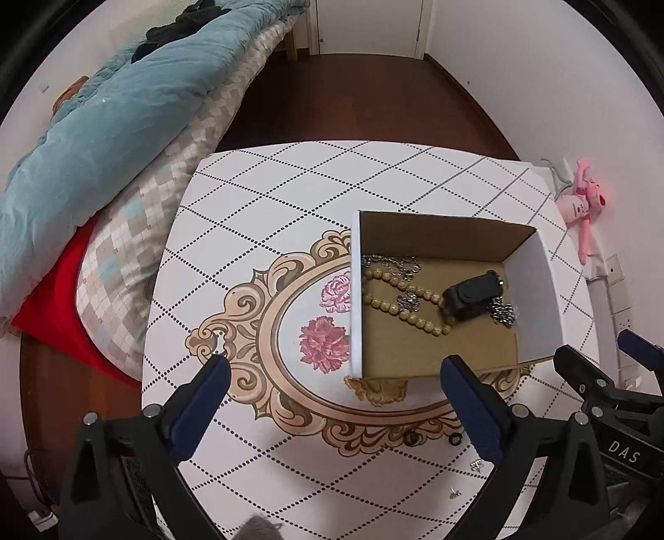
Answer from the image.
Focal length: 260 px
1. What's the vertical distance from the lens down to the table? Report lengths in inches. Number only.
8.7
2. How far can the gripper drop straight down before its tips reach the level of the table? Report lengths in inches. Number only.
3.4
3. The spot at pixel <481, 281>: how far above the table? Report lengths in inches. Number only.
2.1
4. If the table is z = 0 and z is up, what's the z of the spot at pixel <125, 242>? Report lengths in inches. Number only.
0.7
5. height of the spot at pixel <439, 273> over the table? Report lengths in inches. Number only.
0.0
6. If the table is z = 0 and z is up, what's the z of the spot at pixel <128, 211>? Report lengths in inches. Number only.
1.0
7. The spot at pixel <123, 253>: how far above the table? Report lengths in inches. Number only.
0.6
